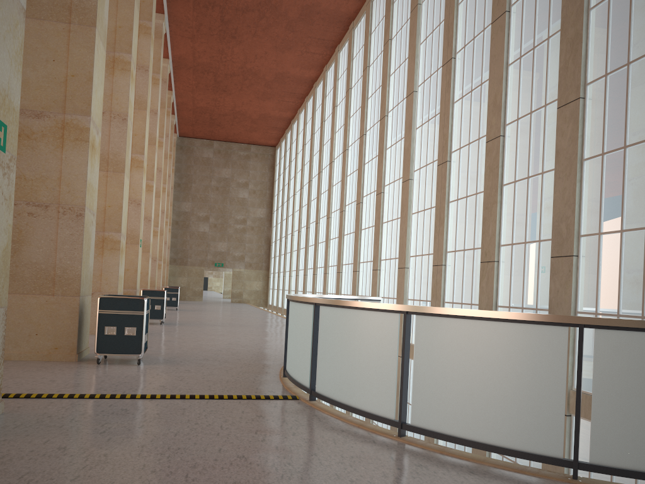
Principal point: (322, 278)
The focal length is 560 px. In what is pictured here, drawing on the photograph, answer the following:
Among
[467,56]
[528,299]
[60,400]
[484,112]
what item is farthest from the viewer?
[467,56]

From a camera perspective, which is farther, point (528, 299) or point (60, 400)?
point (528, 299)

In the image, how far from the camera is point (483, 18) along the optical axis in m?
17.1

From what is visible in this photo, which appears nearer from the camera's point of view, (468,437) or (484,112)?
(468,437)

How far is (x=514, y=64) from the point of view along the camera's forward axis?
601 inches

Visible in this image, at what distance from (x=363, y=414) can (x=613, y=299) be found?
6378mm

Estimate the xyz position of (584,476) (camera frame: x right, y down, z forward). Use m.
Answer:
(5.52, 4.17, 11.76)

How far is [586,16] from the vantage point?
1237 centimetres

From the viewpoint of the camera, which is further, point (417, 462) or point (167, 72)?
point (167, 72)

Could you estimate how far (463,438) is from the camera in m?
6.71

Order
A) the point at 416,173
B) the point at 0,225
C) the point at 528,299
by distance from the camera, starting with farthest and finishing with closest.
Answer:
the point at 416,173 > the point at 528,299 > the point at 0,225

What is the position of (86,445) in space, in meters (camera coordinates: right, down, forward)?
(-2.70, 1.91, 6.38)

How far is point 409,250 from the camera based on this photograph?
865 inches

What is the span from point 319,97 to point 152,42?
16.1 metres

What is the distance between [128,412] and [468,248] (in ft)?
39.8

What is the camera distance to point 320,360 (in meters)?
9.21

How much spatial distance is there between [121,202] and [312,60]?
907 inches

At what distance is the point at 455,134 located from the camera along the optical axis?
18.6 m

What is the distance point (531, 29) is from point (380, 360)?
1121 centimetres

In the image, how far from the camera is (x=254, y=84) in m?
42.7

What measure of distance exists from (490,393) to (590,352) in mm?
6416

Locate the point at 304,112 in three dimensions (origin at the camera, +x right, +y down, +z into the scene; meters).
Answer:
(-1.46, -13.49, 45.29)

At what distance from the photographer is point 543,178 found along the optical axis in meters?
13.7
